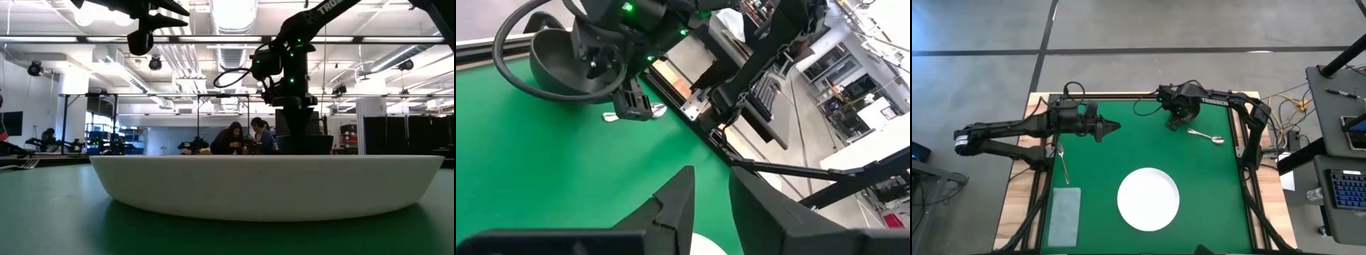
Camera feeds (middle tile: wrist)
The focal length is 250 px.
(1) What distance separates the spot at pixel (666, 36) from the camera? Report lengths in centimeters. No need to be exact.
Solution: 31
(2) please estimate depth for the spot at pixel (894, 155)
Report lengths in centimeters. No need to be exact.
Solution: 52
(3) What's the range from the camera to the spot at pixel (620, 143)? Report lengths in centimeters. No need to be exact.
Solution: 50
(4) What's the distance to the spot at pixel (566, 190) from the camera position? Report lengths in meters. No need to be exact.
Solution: 0.37
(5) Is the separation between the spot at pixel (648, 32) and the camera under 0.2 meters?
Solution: no
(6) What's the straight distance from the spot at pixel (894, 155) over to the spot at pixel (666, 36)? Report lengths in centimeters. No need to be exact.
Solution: 54
